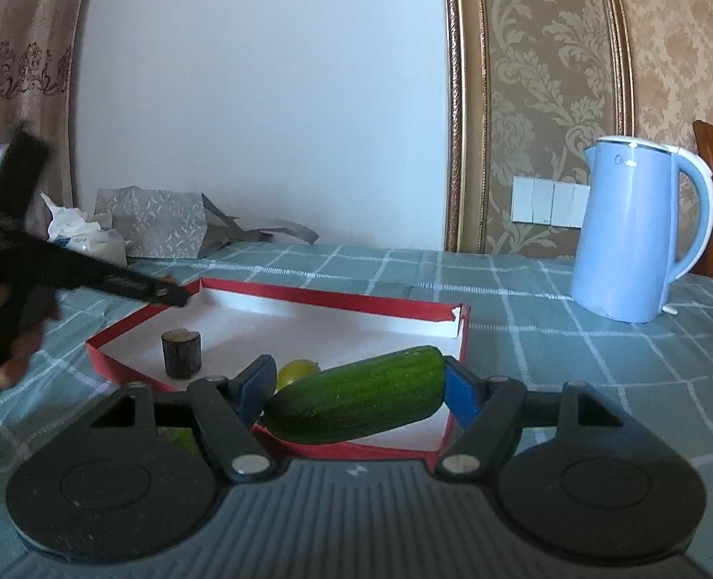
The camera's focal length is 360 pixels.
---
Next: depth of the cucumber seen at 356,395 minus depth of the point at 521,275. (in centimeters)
-39.8 centimeters.
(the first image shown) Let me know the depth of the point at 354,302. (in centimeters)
36.7 centimeters.
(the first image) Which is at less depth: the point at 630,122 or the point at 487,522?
The point at 487,522.
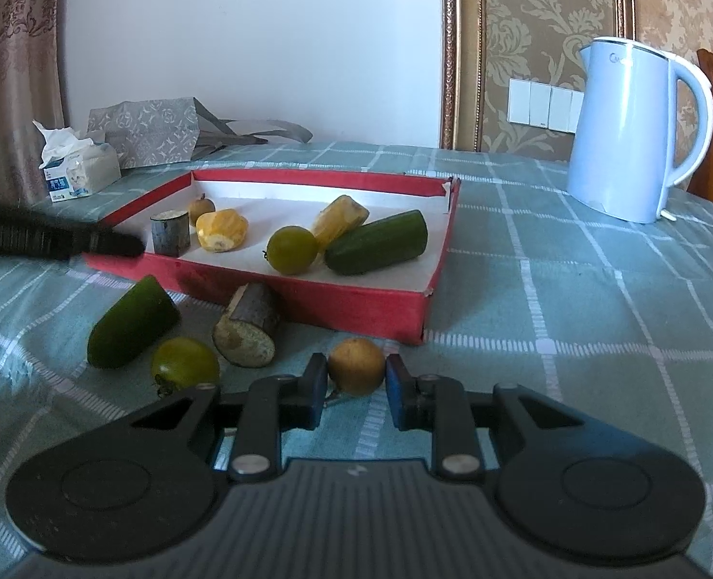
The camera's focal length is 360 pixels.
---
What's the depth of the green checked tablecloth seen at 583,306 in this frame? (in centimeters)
21.9 centimeters.
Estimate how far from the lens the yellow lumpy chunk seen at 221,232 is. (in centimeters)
27.6 centimeters.
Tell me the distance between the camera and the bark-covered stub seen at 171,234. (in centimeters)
27.1 centimeters.
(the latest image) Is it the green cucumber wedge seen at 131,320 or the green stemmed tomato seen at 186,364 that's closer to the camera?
The green stemmed tomato.
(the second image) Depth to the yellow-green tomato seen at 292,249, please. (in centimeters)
24.0 centimeters.
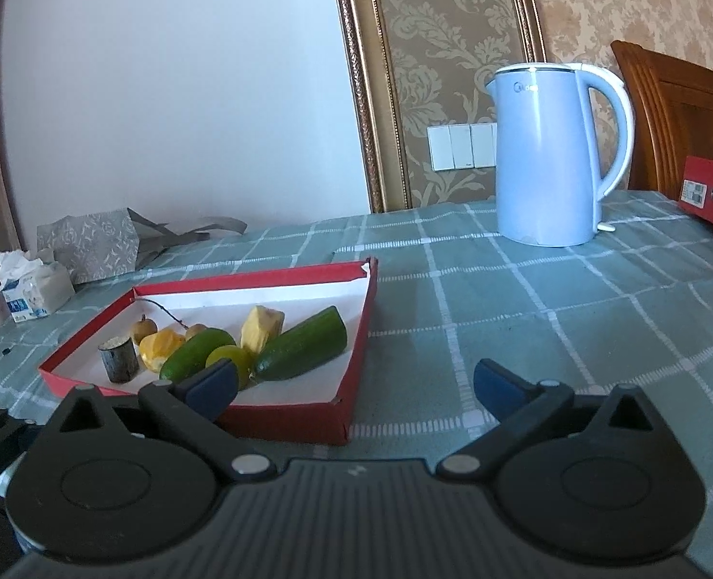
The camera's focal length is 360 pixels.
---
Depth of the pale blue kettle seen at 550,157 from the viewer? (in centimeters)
37.0 centimeters.
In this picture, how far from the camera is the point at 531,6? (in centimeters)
49.7 centimeters.
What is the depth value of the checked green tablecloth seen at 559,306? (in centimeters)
28.5 centimeters.
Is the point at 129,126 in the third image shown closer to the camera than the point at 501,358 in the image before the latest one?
No.
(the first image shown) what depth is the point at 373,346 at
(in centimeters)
33.3 centimeters.
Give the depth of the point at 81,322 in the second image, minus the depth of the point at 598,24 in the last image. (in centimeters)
-31.0 centimeters.
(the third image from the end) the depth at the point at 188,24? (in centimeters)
71.1 centimeters.
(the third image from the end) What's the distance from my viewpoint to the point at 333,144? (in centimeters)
76.8 centimeters.
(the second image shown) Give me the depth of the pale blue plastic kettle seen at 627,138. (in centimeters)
31.5 centimeters.
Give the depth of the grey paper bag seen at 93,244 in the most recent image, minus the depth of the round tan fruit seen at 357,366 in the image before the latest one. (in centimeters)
40.6 centimeters.
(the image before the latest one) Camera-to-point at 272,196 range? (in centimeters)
37.9 centimeters.
